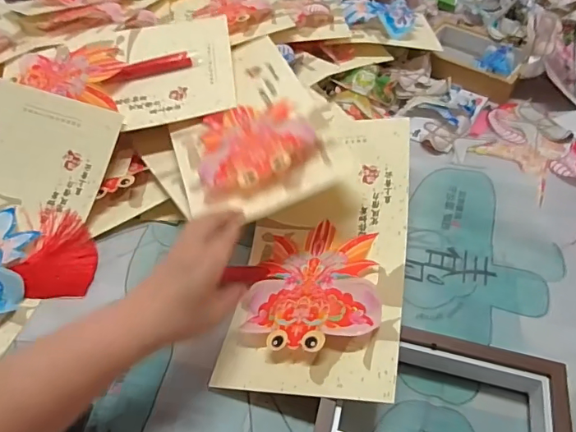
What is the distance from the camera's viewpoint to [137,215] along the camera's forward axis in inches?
22.58

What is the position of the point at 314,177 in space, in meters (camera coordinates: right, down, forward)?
(0.026, -0.038, 0.461)

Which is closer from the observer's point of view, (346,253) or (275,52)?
(346,253)

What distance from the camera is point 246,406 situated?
43.0 cm

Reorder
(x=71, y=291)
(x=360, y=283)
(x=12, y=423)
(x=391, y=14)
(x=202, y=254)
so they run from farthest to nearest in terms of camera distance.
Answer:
(x=391, y=14) > (x=71, y=291) > (x=360, y=283) > (x=202, y=254) > (x=12, y=423)

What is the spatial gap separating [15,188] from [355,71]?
0.495 m

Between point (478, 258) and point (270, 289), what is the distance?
0.243 metres

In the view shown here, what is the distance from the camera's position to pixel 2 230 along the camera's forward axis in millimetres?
534

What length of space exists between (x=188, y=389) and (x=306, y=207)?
0.758 feet

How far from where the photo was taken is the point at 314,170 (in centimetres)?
46.5

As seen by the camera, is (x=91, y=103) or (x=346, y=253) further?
(x=91, y=103)

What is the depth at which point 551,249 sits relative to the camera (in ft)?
1.737

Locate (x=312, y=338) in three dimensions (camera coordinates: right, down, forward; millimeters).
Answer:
(22, 108, 410)

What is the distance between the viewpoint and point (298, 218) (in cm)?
53.8

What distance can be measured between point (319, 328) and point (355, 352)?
0.123 feet

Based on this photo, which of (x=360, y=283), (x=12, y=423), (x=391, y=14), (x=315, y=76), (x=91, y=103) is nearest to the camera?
(x=12, y=423)

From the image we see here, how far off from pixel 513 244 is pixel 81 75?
22.11 inches

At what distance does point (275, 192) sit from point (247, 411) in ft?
0.676

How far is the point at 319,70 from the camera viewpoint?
66.9cm

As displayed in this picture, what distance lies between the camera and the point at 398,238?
47.7 centimetres

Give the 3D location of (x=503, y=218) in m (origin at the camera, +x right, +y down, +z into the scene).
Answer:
(0.254, 0.002, 0.552)

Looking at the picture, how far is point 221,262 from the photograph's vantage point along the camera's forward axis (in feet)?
1.281

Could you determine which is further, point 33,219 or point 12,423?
point 33,219
